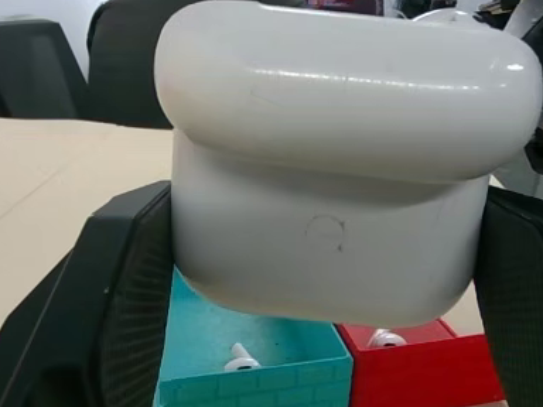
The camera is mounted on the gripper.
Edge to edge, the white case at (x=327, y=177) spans 1.9in.
